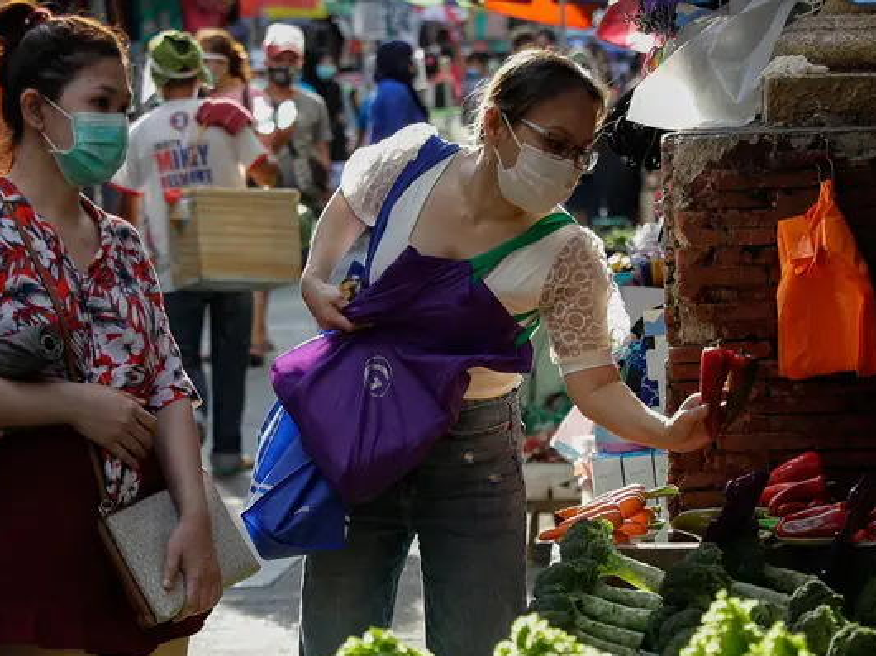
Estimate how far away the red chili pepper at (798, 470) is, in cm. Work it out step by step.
Edges: (767, 481), (822, 462)
True size ~ 16.3 cm
Size in the image = sqrt((822 - 767)**2 + (481 - 462)**2) = 58 px
Focal length ~ 3380 px
Depth = focal length * true size / size in the image = 3380 * 16.3 / 58 = 949.9 cm
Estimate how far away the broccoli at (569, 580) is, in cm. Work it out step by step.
Edges: (534, 580), (598, 573)
True size ~ 14.0 cm
Size in the image = sqrt((598 - 534)**2 + (580 - 573)**2) = 64 px
Depth = focal length * true size / size in the image = 3380 * 14.0 / 64 = 739.4 cm
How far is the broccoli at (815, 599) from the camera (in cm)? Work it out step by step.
Edges: (786, 613), (842, 596)
True size ~ 11.7 cm
Size in the image = sqrt((842 - 786)**2 + (613 - 596)**2) = 59 px
Depth = focal length * true size / size in the image = 3380 * 11.7 / 59 = 670.3 cm
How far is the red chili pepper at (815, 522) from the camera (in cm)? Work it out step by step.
Edges: (775, 531), (847, 515)
True size ~ 18.2 cm
Size in the image = sqrt((847 - 775)**2 + (531 - 515)**2) = 74 px
Depth = focal length * true size / size in the image = 3380 * 18.2 / 74 = 831.3 cm
